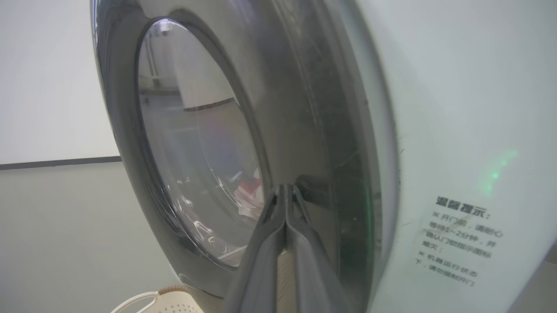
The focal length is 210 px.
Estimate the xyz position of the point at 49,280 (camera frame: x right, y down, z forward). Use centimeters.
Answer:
(-66.2, 36.3, 56.4)

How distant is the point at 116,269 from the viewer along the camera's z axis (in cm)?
62.0

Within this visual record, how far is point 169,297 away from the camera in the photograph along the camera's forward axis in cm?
40.8

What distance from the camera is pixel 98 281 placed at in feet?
1.89

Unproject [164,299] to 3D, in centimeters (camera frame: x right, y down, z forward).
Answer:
(-22.7, 28.7, 40.7)

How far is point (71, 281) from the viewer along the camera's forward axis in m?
0.58

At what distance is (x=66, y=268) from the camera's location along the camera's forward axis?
1.990 feet

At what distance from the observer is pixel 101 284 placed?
569 mm

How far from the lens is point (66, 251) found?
65.3 cm

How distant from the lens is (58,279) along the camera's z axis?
1.886 feet

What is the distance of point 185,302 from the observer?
0.41 meters
